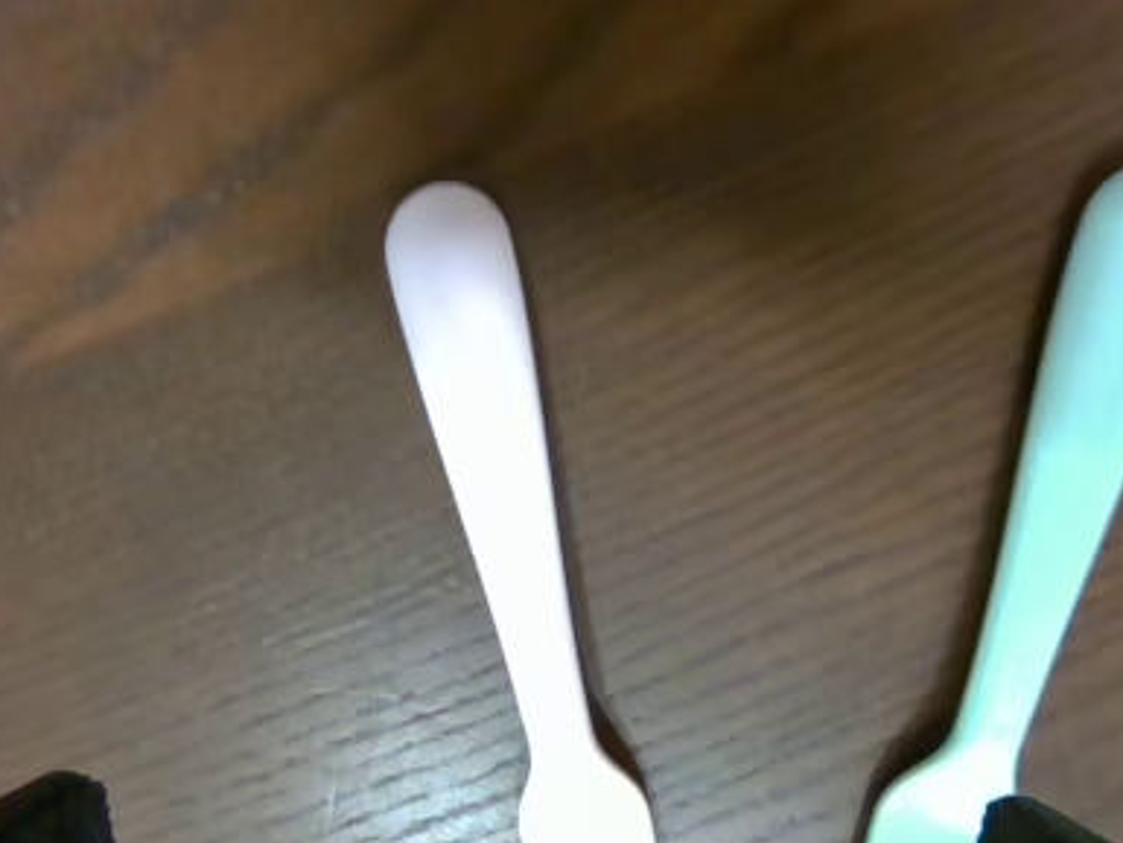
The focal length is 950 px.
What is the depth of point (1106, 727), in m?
0.177
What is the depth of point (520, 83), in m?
0.164
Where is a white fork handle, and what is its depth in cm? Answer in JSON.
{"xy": [456, 281], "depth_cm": 16.7}
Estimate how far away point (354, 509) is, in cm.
18.0
